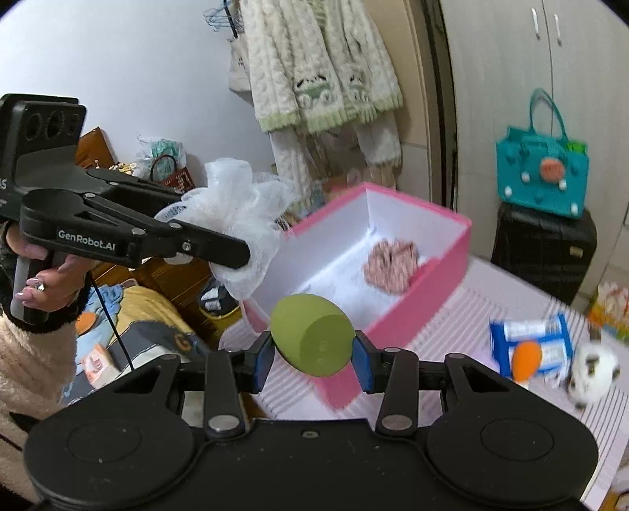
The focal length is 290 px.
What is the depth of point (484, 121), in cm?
74.0
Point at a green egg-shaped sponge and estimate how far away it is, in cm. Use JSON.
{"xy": [313, 334], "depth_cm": 13.5}
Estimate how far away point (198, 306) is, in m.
1.107
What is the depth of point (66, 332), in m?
0.204
